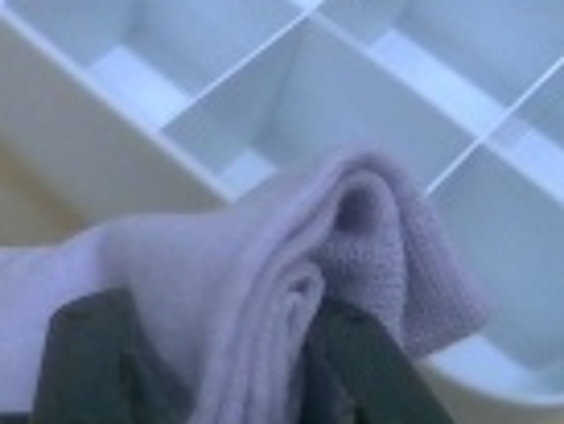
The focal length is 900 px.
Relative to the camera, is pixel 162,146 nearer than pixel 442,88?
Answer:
Yes.
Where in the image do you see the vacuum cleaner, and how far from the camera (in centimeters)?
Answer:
Can't see any vacuum cleaner.
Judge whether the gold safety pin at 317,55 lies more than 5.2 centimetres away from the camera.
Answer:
Not visible.
